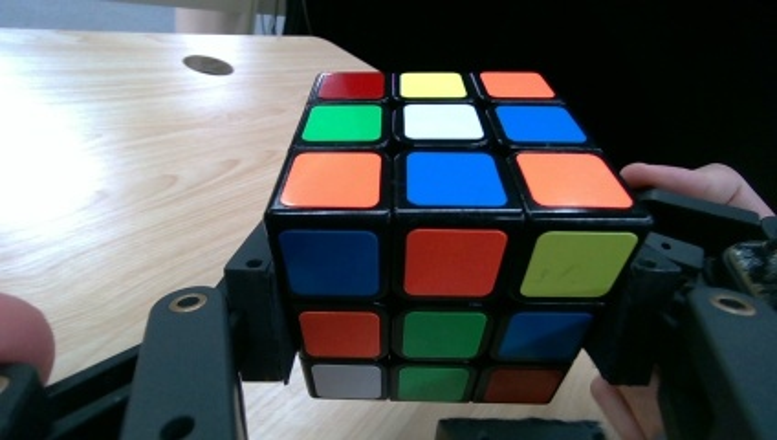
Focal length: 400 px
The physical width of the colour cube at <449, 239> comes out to 6.2 centimeters.
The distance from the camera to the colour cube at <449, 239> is 6.6 centimeters.
